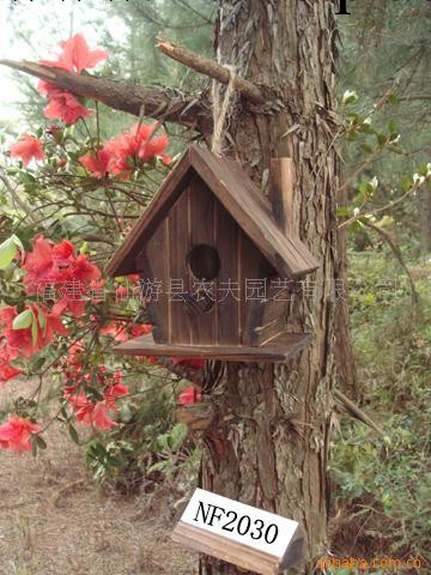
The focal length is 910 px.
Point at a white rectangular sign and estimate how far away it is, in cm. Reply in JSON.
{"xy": [240, 522], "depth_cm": 94.7}
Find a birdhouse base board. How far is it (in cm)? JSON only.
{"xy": [220, 352], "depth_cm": 88.8}
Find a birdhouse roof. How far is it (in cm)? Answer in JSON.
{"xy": [236, 206], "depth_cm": 85.7}
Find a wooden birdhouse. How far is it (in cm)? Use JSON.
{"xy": [214, 266], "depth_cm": 93.3}
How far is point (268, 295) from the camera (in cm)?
90.4
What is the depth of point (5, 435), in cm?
108.8
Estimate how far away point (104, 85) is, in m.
0.901
